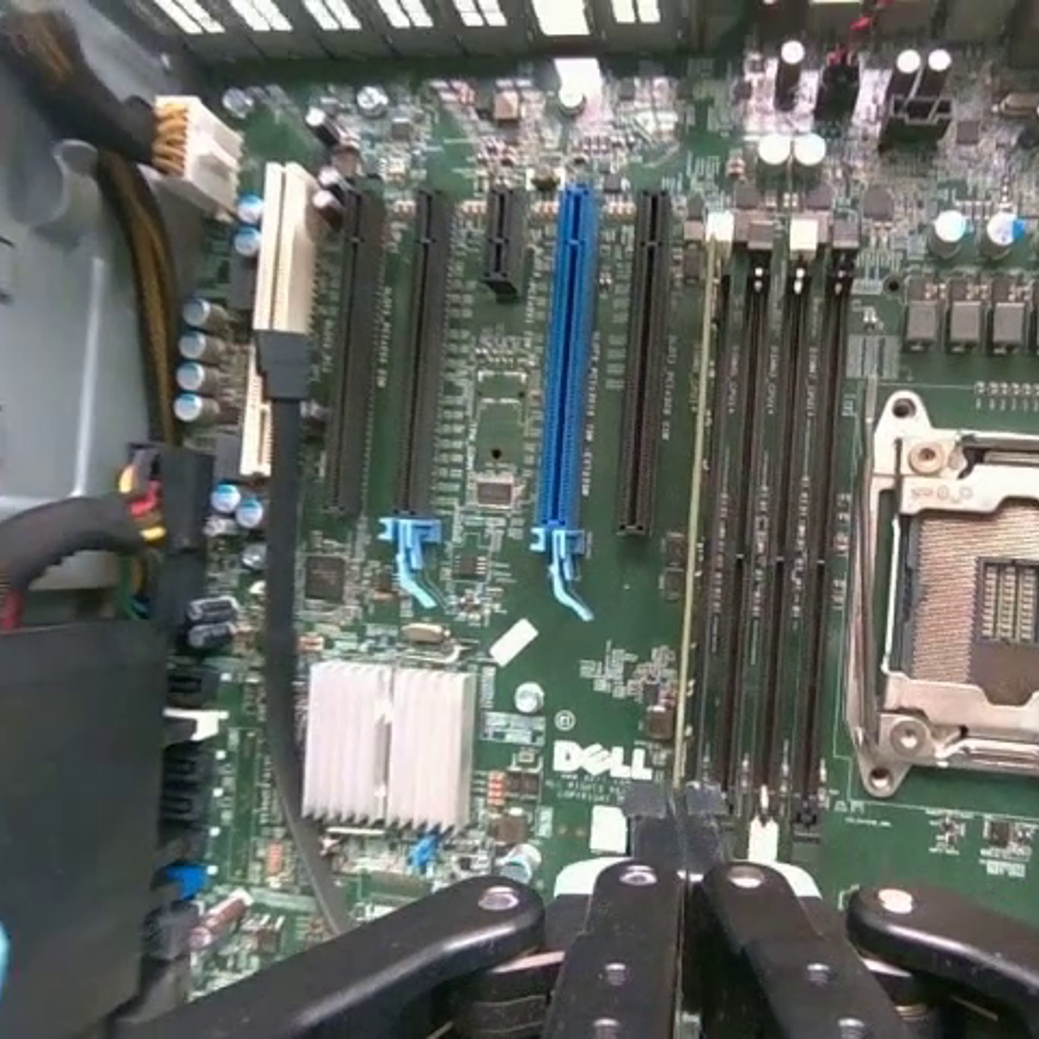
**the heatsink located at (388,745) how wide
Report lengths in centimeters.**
5 cm.

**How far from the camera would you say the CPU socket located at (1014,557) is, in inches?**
8 in.

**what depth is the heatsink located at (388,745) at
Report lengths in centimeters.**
23 cm.

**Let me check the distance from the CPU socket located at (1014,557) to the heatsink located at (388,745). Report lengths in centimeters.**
17 cm.

